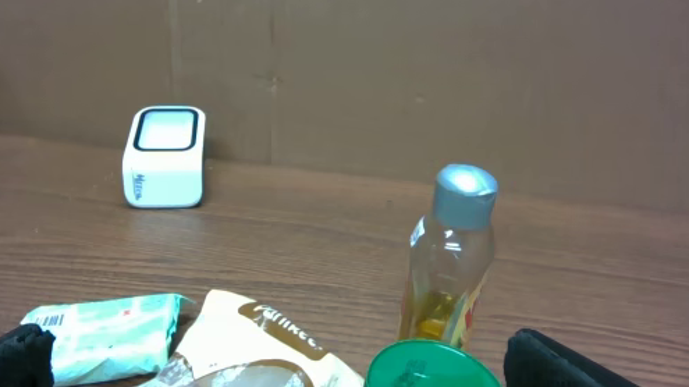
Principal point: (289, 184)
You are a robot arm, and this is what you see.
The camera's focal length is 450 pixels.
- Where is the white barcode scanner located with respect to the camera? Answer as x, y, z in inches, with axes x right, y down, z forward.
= (-5.7, -1.9, 20.7)
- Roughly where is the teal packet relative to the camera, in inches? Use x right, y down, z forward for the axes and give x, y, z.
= (-4.8, 4.1, 12.3)
